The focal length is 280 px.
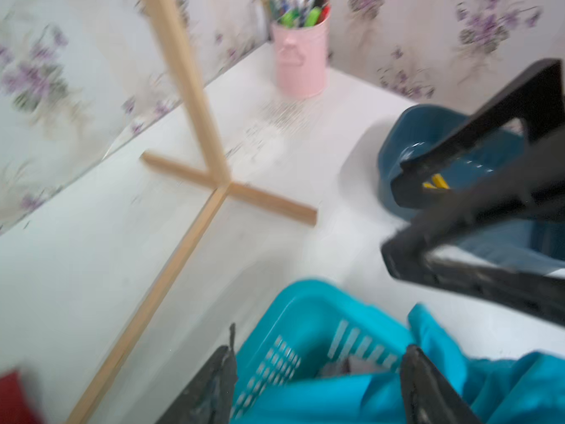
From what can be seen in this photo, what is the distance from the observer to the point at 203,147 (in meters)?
0.34

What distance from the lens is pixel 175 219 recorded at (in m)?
0.40

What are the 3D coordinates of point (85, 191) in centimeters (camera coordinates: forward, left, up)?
(44.4, 27.8, 3.0)

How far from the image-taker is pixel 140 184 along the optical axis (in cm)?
43.9

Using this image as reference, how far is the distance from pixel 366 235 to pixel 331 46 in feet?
1.44

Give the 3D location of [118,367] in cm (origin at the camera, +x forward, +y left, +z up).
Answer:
(31.4, 16.1, -14.5)

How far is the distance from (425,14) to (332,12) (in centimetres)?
18.7

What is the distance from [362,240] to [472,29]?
1.218 ft

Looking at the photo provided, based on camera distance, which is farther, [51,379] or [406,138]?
[406,138]

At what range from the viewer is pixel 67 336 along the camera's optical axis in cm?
34.1

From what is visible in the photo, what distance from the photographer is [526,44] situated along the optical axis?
1.213 feet

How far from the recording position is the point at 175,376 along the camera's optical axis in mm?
305

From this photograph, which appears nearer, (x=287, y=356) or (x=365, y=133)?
(x=287, y=356)

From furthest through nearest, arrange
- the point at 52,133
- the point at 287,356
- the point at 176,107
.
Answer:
the point at 176,107 → the point at 52,133 → the point at 287,356

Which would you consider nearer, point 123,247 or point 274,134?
point 123,247

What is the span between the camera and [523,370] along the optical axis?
148 mm

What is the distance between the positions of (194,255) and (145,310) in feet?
0.24

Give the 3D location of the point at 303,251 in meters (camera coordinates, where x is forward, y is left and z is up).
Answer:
(0.354, -0.029, -0.046)

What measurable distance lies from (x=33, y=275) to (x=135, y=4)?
1.229ft

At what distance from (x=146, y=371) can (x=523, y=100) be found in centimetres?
36.8

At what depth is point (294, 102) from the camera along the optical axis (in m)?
0.50

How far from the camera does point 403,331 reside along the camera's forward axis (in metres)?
0.20

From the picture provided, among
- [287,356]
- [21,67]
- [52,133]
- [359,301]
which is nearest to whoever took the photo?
[359,301]
